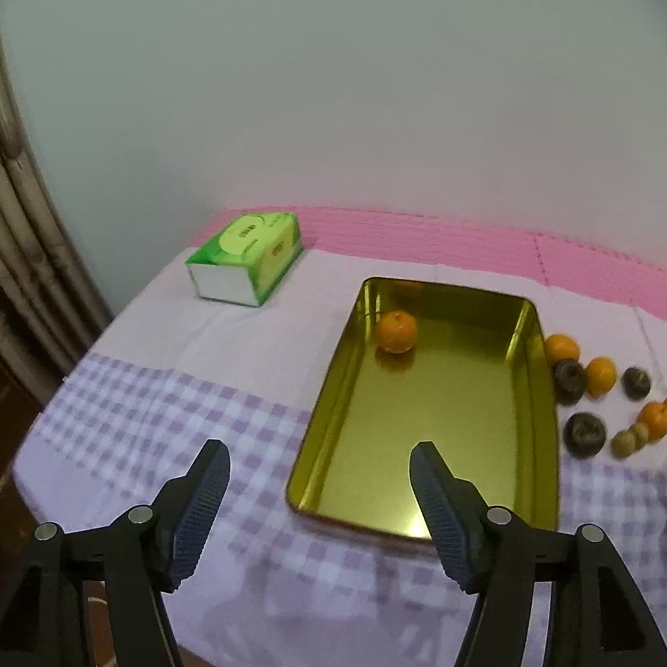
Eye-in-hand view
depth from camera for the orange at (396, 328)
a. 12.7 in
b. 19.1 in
a. 12.7 in
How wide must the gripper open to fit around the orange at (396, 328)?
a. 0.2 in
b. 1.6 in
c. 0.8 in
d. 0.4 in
b. 1.6 in
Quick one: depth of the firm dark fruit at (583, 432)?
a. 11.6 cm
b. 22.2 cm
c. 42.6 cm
b. 22.2 cm
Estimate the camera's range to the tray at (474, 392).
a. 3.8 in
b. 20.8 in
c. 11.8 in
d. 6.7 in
c. 11.8 in
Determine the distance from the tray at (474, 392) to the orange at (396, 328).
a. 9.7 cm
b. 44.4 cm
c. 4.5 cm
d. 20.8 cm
a. 9.7 cm
